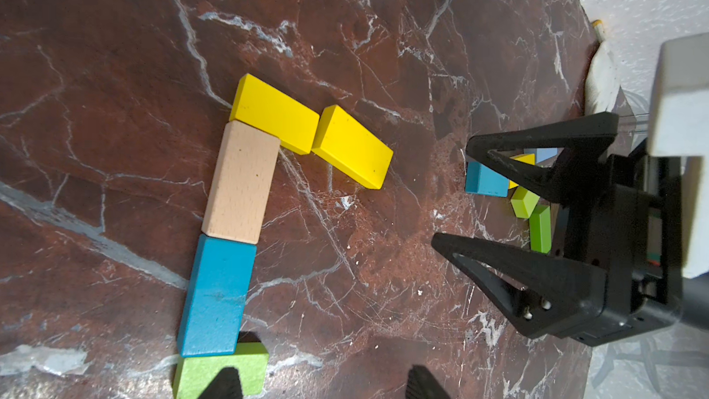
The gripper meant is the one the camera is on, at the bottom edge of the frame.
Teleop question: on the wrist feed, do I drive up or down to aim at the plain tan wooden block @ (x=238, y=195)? Up
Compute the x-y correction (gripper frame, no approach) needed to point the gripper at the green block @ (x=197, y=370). Left: 0.069 m, down: 0.056 m
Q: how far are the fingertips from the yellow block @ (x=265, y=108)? Approx. 0.133 m
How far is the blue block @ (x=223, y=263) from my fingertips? Approx. 0.090 m
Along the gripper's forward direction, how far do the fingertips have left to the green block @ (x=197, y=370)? Approx. 0.046 m
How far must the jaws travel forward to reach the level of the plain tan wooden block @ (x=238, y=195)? Approx. 0.087 m
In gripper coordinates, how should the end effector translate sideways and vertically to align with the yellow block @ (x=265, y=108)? Left: 0.033 m, up: 0.061 m
